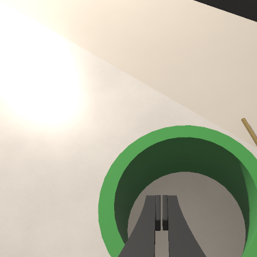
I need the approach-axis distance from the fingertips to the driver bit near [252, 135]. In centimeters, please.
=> 8.7cm
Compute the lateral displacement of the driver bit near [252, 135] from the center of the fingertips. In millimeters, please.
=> right by 69mm
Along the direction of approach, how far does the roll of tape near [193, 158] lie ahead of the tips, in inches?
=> 2.2in
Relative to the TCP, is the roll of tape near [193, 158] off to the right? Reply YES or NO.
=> YES
